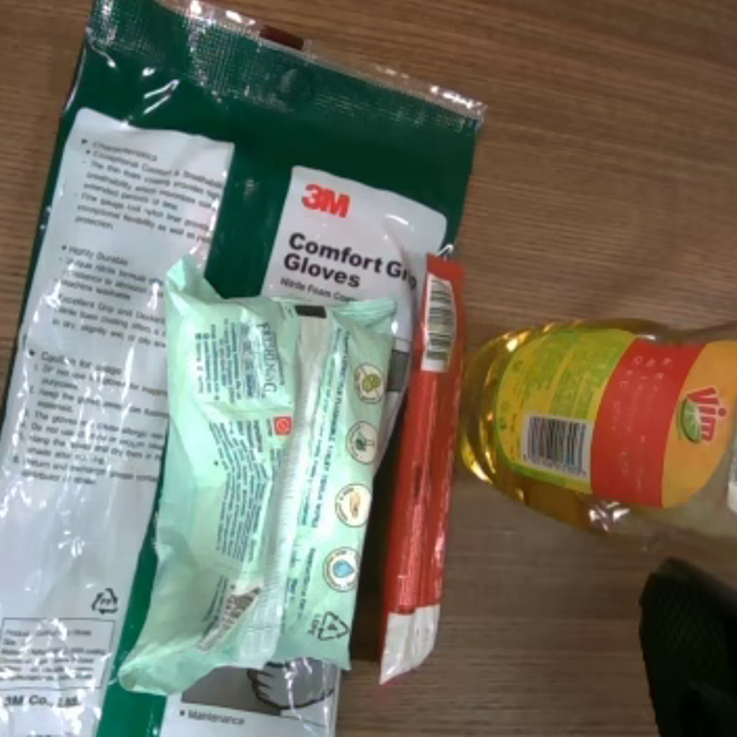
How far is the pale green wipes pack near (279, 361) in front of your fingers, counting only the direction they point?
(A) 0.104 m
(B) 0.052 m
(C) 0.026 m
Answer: (A) 0.104 m
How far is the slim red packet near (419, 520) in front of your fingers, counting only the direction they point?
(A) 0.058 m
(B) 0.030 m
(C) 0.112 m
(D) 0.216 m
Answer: (C) 0.112 m
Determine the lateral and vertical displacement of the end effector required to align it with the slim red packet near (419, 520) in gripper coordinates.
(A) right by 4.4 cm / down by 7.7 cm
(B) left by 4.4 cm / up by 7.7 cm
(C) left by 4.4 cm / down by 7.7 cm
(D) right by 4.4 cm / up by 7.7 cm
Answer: (A) right by 4.4 cm / down by 7.7 cm
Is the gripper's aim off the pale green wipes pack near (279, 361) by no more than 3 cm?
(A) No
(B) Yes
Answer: (B) Yes
